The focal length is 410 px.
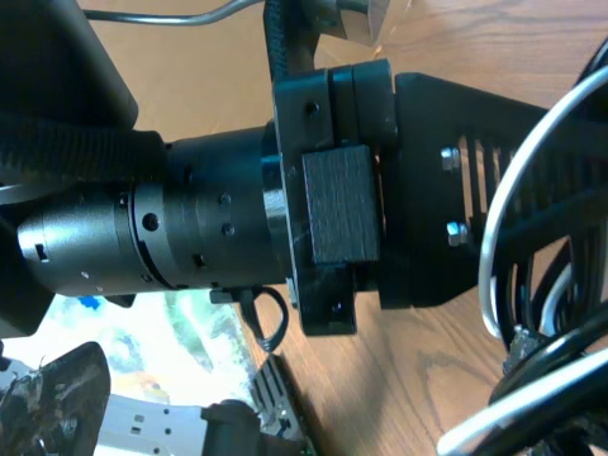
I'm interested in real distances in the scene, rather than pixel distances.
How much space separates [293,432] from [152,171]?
477 millimetres

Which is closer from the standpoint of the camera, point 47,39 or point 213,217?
point 47,39

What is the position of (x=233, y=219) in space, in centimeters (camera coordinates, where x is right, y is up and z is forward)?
(-2.1, 0.2, 12.2)

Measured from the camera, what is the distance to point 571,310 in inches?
4.85

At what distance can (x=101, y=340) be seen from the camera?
0.948m

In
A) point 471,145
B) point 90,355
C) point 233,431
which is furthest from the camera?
point 233,431

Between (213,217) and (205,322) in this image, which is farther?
(205,322)

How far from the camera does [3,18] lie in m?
0.090

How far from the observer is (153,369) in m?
1.017

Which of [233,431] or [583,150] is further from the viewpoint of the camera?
[233,431]

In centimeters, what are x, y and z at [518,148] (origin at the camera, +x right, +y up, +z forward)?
(6.0, 2.2, 11.5)

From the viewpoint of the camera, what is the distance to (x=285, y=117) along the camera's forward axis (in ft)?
0.310

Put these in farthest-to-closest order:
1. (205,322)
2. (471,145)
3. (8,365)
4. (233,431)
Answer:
1. (205,322)
2. (233,431)
3. (8,365)
4. (471,145)

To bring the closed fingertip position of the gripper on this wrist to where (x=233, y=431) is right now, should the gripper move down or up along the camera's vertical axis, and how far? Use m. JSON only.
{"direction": "down", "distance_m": 0.172}

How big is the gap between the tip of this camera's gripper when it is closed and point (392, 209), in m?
0.051

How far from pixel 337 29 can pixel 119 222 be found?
9.5 centimetres

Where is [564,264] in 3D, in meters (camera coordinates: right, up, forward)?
(0.080, -0.011, 0.127)

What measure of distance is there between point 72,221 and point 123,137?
3.8cm

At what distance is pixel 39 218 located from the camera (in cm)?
13.7

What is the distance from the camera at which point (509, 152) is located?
116 millimetres

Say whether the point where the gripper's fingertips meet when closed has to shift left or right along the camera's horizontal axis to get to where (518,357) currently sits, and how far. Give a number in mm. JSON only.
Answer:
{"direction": "right", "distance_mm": 50}

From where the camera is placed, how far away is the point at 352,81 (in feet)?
0.317

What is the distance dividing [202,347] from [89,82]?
1026mm

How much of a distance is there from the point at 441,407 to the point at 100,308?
0.793 metres

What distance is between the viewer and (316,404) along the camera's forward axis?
0.553 metres

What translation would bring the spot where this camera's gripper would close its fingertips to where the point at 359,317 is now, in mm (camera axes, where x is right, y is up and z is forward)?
(77, -88, 469)
